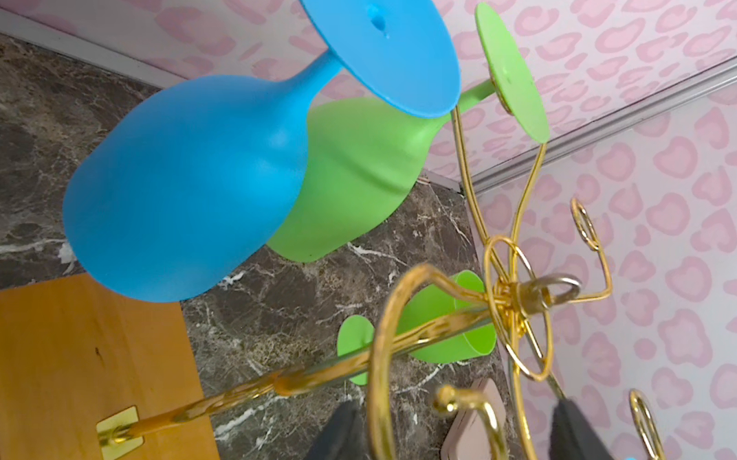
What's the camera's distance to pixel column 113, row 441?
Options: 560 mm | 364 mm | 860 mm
364 mm
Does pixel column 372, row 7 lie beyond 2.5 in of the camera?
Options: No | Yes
Yes
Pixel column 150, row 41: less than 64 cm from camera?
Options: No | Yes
Yes
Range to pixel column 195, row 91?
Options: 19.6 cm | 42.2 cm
19.6 cm
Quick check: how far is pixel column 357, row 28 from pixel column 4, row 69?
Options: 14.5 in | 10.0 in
14.5 in
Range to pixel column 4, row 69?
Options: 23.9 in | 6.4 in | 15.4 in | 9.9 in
15.4 in
